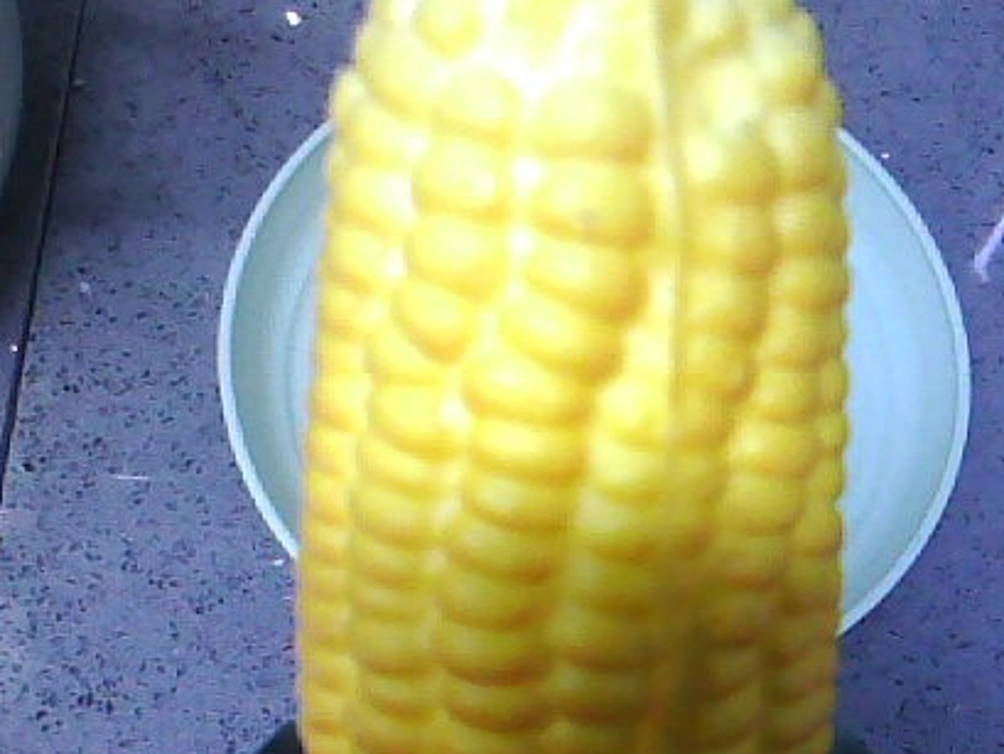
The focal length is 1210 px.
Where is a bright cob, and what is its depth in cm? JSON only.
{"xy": [578, 433], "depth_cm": 8.2}
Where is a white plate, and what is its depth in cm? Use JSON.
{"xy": [904, 318], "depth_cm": 34.1}
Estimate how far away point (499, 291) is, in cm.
8.1
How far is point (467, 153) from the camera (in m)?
0.080
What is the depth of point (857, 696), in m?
0.318
